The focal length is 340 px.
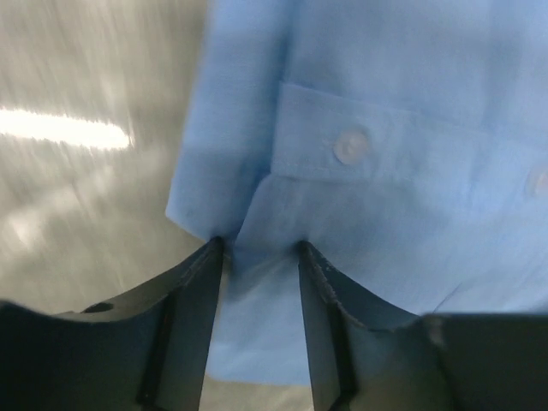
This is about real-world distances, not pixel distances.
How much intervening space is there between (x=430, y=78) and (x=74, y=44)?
0.124 meters

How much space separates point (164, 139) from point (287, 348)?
131 mm

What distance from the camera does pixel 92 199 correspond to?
129 mm

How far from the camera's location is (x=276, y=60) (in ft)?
0.379

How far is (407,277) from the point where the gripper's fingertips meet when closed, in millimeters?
80

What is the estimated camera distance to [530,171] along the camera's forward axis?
5.93 inches

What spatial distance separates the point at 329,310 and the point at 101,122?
9.8 cm

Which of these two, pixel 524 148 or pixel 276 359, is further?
pixel 276 359

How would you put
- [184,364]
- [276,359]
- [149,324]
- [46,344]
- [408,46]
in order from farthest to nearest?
[276,359] → [408,46] → [184,364] → [149,324] → [46,344]

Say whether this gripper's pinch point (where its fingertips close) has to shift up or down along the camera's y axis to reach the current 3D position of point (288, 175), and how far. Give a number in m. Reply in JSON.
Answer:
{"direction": "up", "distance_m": 0.030}

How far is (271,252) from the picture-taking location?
0.148m

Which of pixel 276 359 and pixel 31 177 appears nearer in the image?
pixel 31 177

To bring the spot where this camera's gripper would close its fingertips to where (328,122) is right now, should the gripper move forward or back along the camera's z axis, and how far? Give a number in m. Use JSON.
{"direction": "back", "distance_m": 0.023}

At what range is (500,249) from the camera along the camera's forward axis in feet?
0.559

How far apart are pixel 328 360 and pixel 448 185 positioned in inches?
4.41

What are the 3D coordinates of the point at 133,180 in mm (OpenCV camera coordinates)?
(-54, -11, 129)

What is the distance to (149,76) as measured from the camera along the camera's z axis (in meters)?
0.112

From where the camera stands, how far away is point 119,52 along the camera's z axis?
0.351ft

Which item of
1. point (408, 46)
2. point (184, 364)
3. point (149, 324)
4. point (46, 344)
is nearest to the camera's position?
point (46, 344)

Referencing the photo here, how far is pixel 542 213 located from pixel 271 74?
0.150 meters

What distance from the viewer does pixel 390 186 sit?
143 millimetres

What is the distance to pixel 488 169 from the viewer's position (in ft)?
0.481

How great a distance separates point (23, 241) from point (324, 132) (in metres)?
0.126

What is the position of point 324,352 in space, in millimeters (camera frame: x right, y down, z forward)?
(11, 31, 72)

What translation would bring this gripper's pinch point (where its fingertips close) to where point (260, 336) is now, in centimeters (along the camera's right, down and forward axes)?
(0.0, 5.0, 2.8)

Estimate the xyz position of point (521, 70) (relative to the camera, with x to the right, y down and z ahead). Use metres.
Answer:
(0.097, -0.054, 0.130)

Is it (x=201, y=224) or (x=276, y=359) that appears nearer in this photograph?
(x=201, y=224)
